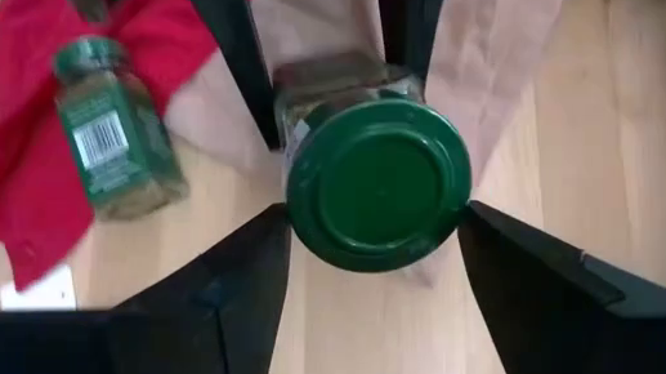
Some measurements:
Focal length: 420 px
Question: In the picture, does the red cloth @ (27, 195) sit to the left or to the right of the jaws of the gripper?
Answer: left

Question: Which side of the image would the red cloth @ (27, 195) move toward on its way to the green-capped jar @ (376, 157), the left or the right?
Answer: right

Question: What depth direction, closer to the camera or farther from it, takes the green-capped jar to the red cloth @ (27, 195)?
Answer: farther

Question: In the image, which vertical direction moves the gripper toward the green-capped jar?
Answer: up

